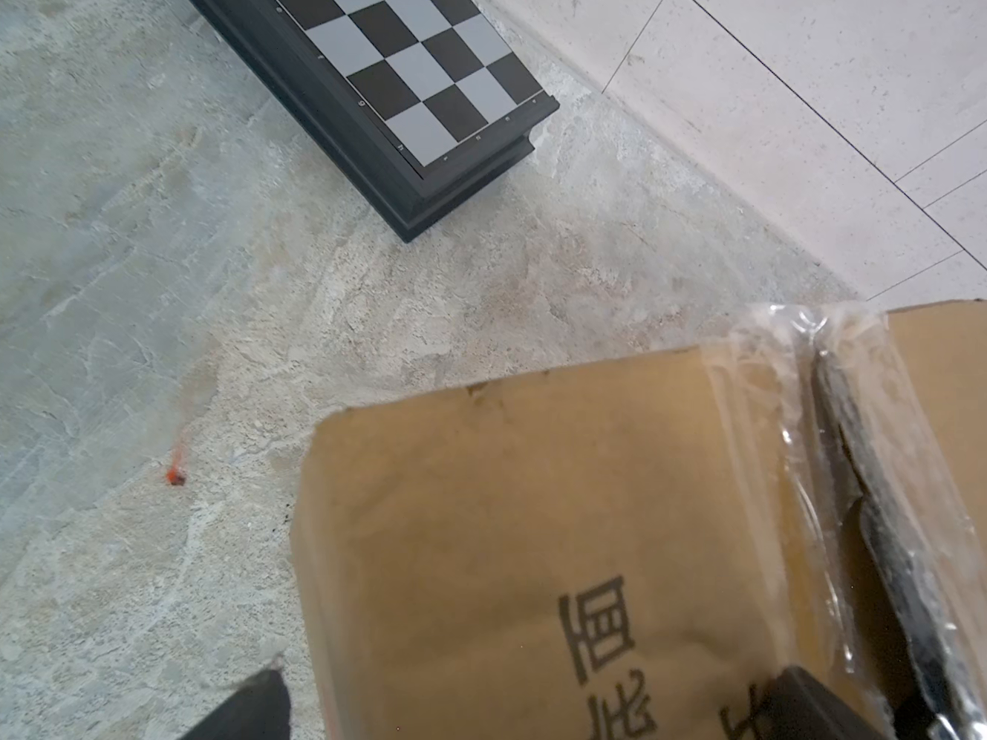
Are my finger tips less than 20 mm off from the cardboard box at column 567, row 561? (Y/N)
N.
